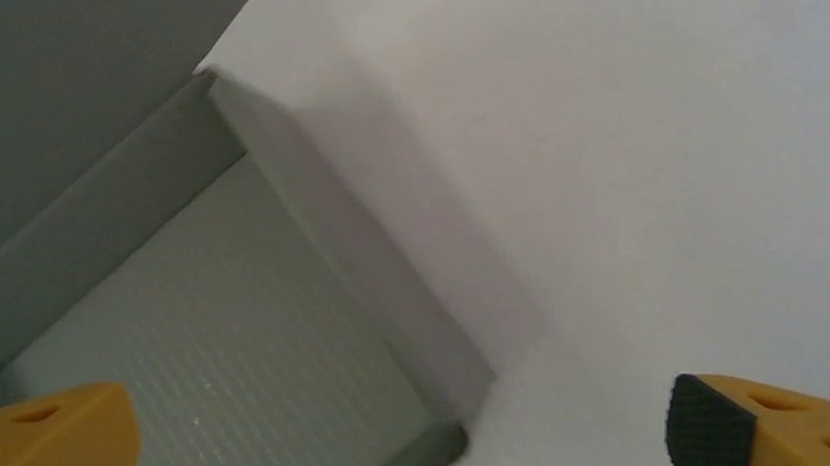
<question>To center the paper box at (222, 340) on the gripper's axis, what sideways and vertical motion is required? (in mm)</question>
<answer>left by 57, down by 47</answer>
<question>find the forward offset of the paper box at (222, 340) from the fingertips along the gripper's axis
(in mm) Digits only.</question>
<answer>71</answer>
